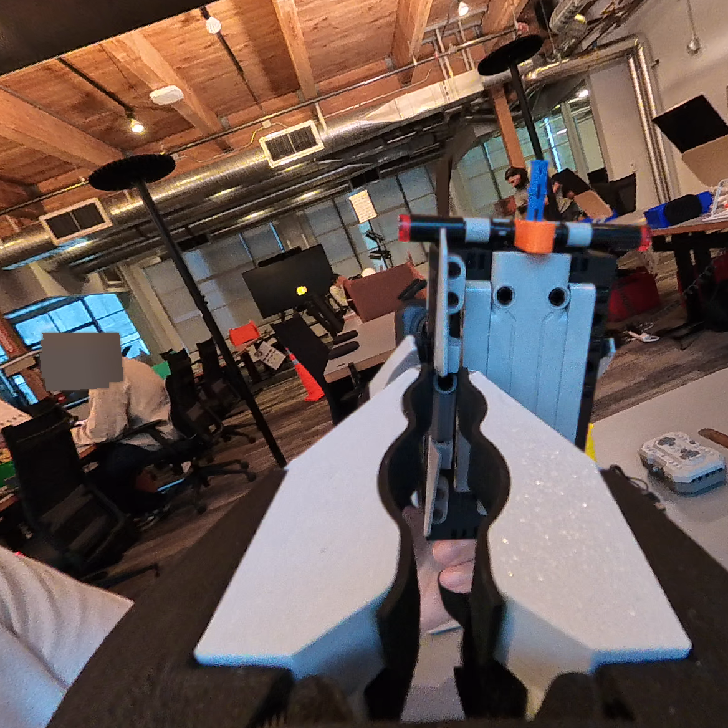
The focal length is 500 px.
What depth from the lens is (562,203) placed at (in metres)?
3.981

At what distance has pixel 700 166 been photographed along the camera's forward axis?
87.04 inches

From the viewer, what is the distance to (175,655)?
6.6 centimetres

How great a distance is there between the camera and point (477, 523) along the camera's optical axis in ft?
0.556

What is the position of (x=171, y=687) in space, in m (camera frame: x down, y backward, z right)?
(0.039, -0.062, -0.022)

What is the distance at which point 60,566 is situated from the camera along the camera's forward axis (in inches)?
89.57

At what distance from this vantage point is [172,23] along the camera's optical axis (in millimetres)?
4854

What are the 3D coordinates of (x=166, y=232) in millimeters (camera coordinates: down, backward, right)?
(-644, -2903, -950)

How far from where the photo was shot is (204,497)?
12.546ft

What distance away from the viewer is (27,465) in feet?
7.347

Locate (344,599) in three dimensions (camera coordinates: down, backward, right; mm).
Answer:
(33, -69, -2)

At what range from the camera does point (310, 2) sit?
16.925ft
